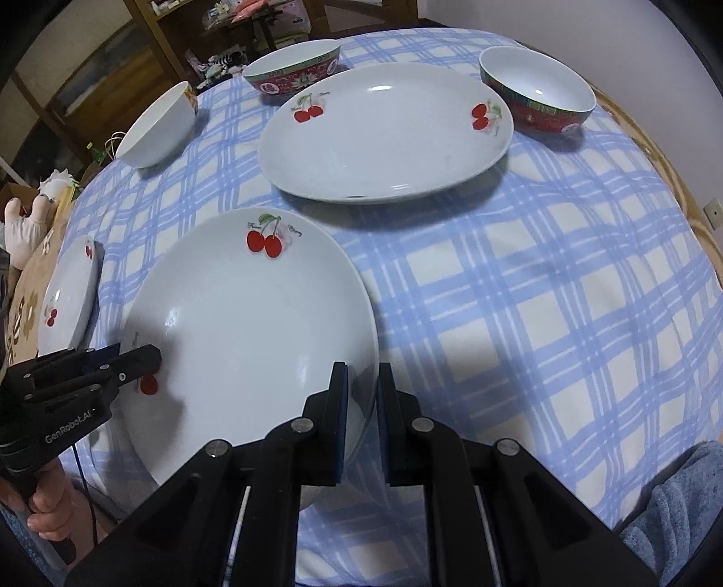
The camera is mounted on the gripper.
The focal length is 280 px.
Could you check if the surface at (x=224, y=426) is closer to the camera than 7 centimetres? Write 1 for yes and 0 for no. 0
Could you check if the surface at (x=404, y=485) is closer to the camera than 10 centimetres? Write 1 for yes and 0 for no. 1
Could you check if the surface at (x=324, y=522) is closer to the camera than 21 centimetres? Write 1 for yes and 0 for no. 1
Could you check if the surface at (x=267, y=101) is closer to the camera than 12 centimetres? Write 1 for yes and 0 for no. 0
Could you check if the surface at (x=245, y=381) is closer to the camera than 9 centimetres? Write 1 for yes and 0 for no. 0
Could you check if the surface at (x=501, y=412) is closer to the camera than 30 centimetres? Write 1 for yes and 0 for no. 1
